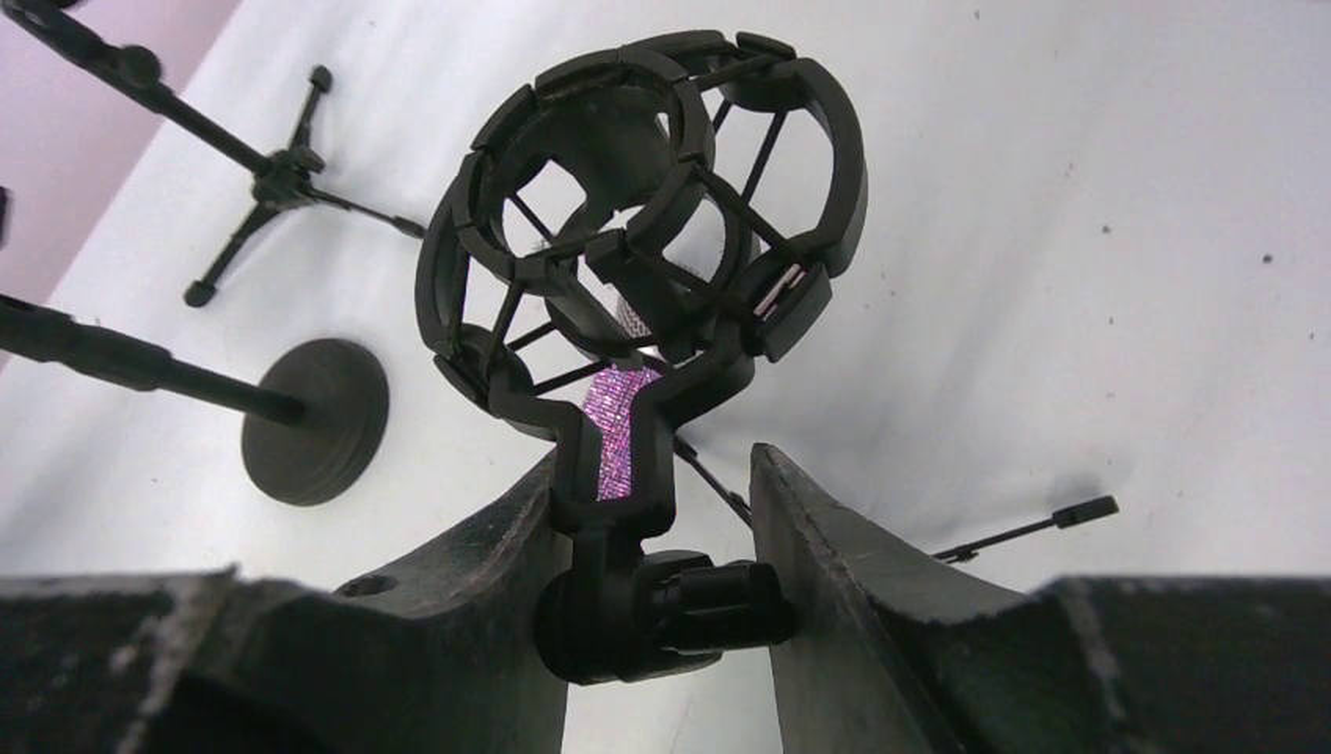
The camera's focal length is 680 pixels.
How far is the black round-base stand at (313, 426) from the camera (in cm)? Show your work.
True span: about 10.7 cm
Endpoints: (285, 501), (347, 341)
Apparent span = sqrt((347 - 285)^2 + (501 - 341)^2) = 172 px
Depth = focal length * true span / apparent span = 680 * 10.7 / 172 = 42.3 cm
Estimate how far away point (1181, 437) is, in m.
0.28
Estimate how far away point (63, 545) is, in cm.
49.2
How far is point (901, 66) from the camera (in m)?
0.38
